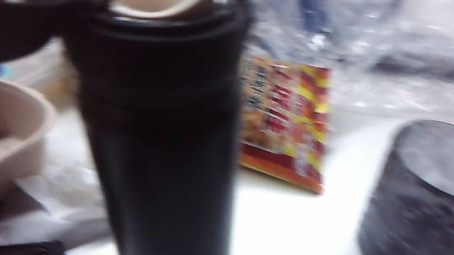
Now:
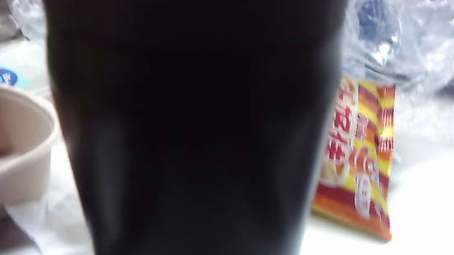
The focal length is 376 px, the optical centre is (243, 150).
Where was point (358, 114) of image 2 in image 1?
[296, 95]
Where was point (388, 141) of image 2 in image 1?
[322, 115]
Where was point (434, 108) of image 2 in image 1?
[366, 84]
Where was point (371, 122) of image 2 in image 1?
[308, 100]
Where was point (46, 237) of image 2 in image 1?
[52, 202]
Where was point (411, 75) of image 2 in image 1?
[344, 58]
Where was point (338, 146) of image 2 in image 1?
[278, 123]
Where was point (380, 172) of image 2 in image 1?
[315, 141]
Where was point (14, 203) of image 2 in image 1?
[21, 177]
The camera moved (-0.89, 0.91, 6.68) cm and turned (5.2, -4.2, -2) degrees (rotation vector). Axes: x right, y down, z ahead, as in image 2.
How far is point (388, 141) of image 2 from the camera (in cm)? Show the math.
Match in image 1: (322, 115)
Lens distortion: small
Corrected for the turn = (322, 115) rotated by (-5.2, 4.2, 2) degrees = (352, 152)
Shift in x = 352 - 388 = -36 px
Pixels from centre = 352 - 243 = 109 px
Depth = (focal length * move right - pixels from centre * move ahead) / shift = (376 * (-0.89) - 109 * 6.68) / (-36) = (-334.64 - 728.12) / (-36) = -1062.76 / (-36) = 29.5 cm
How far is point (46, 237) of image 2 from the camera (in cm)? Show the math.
Match in image 1: (52, 202)
Lens distortion: small
Corrected for the turn = (52, 202) rotated by (-5.2, 4.2, 2) degrees = (81, 229)
Shift in x = 81 - 46 = 35 px
Pixels from centre = 81 - 243 = -162 px
Depth = (focal length * move right - pixels from centre * move ahead) / shift = (376 * (-0.89) - (-162) * 6.68) / 35 = (-334.64 - (-1082.16)) / 35 = 747.52 / 35 = 21.4 cm
